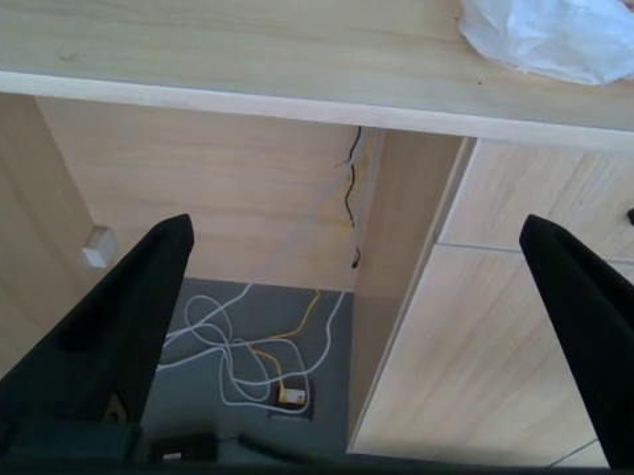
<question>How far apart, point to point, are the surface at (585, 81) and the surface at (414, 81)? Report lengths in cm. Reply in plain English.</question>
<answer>Straight-line distance, the surface at (585, 81) to the surface at (414, 81): 15.2 cm.</answer>
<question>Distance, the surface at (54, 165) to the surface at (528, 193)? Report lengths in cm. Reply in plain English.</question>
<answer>Taking depth into account, the surface at (54, 165) and the surface at (528, 193) are 98.3 cm apart.</answer>
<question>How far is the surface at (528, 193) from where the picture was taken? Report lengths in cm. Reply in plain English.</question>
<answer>The distance from the camera to the surface at (528, 193) is 38.3 cm.</answer>
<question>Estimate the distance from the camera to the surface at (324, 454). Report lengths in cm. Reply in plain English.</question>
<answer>The camera sees the surface at (324, 454) at a depth of 105.2 cm.</answer>
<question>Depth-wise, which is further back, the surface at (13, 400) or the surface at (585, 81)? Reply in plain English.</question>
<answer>Between the surface at (13, 400) and the surface at (585, 81), the object deeper in the scene is the surface at (585, 81).</answer>
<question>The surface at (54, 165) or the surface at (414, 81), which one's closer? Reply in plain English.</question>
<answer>When the surface at (414, 81) and the surface at (54, 165) are compared by distance to the camera, the closer is the surface at (414, 81).</answer>
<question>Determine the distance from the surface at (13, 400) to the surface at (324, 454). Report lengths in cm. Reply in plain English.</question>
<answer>The distance from the surface at (13, 400) to the surface at (324, 454) is 110.7 cm.</answer>
